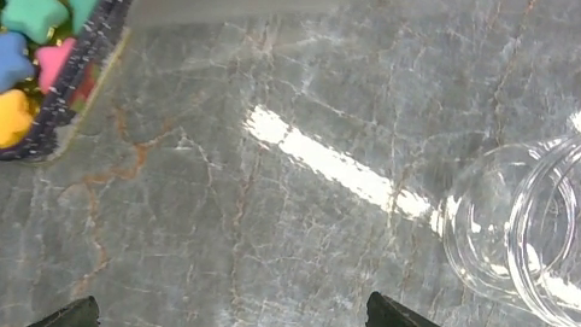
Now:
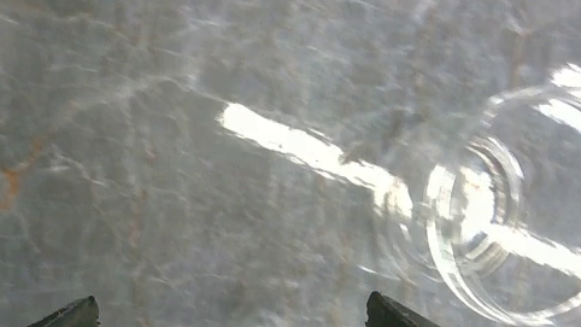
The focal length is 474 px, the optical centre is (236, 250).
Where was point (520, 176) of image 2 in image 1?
[574, 204]
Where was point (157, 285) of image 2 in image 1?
[251, 261]
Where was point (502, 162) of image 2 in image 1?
[561, 190]
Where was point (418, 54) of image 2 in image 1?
[500, 86]
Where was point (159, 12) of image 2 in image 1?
[285, 23]
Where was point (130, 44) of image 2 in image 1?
[257, 47]
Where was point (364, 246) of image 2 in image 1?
[431, 250]
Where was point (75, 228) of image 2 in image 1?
[188, 203]
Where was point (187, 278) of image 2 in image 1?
[277, 258]
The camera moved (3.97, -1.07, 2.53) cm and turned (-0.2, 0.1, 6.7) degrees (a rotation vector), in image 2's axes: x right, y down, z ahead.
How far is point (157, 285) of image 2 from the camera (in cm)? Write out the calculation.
Same point in image 1: (251, 261)
Lens distortion: small
Without the rotation = (251, 261) rotated by (0.2, -0.1, -6.7) degrees = (251, 258)
Parallax in x = 251 - 157 = 94 px
Pixels from centre = 251 - 236 = 15 px
Depth = (focal length · move right - pixels from centre · move ahead) / parallax = (474 · 3.97 - 15 · 2.53) / 94 = (1881.78 - 37.95) / 94 = 1843.83 / 94 = 19.6 cm
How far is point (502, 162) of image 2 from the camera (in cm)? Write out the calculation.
Same point in image 1: (561, 190)
Lens distortion: small
Without the rotation = (561, 190) rotated by (0.2, -0.1, -6.7) degrees = (551, 151)
Parallax in x = 551 - 502 = 49 px
Pixels from centre = 551 - 236 = 315 px
Depth = (focal length · move right - pixels from centre · move ahead) / parallax = (474 · 3.97 - 315 · 2.53) / 49 = (1881.78 - 796.95) / 49 = 1084.83 / 49 = 22.1 cm
